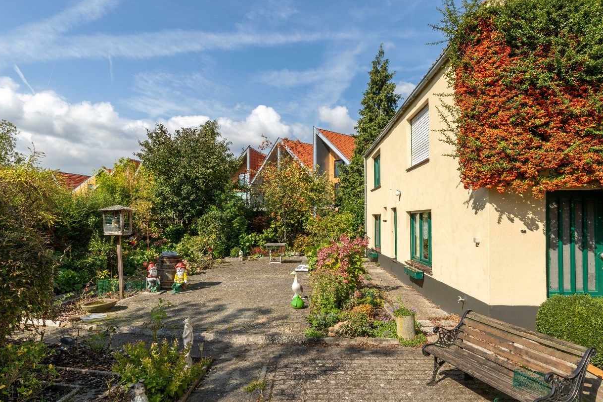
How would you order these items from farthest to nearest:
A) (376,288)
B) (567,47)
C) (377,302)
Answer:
(376,288) > (377,302) > (567,47)

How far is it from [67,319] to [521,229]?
9659 millimetres

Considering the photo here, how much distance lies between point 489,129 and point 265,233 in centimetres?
1595

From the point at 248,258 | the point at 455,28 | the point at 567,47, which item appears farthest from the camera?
the point at 248,258

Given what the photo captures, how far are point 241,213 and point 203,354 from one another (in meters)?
14.9

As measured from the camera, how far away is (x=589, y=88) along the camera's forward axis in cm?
531

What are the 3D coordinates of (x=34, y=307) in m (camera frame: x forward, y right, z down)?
(3.99, -3.08, 1.24)

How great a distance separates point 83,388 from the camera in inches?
179

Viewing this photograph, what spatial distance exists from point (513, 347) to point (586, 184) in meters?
3.34

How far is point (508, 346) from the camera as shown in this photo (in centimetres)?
410

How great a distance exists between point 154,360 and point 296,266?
1240cm

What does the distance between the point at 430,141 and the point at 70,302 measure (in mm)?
10395

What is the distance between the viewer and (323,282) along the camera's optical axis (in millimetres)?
7657

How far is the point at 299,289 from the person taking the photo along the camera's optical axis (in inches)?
336

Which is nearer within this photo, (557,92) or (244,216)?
(557,92)

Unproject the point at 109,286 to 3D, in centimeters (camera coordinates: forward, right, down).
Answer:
(1045, -581, 260)

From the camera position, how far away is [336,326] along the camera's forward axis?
659 cm

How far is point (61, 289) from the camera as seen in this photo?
10.7 meters

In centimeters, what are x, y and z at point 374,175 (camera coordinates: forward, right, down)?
(1658, 350, -120)

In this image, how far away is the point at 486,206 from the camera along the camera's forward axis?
616cm

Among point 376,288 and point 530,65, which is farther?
point 376,288

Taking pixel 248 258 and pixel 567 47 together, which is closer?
pixel 567 47

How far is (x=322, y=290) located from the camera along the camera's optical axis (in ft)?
25.1
